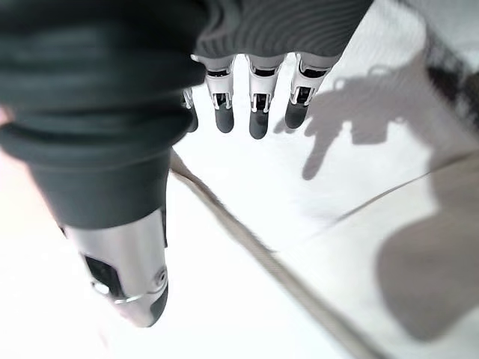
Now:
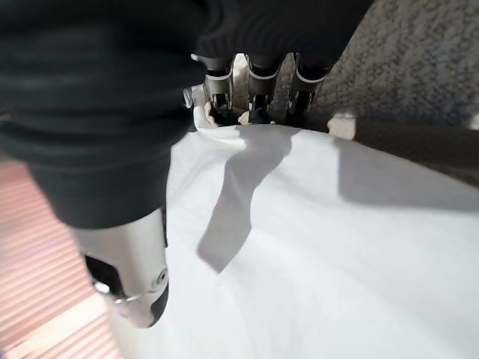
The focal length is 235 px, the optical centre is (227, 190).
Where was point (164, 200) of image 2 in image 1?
on the gripper
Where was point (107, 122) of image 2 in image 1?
on the gripper
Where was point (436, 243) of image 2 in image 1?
[231, 259]
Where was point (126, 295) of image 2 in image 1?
on the gripper
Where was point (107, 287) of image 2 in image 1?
on the gripper
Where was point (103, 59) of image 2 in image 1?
on the gripper
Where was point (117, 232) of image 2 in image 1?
on the gripper
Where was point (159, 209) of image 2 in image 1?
on the gripper
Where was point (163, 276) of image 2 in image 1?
on the gripper
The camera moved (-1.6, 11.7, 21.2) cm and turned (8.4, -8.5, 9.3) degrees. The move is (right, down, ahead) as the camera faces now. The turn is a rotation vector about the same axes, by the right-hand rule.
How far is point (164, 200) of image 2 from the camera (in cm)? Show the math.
Same point in image 1: it moves with the camera, so can't triangulate
Depth: about 7.3 cm
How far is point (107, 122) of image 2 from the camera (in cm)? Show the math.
Same point in image 1: it moves with the camera, so can't triangulate
Depth: about 5.0 cm
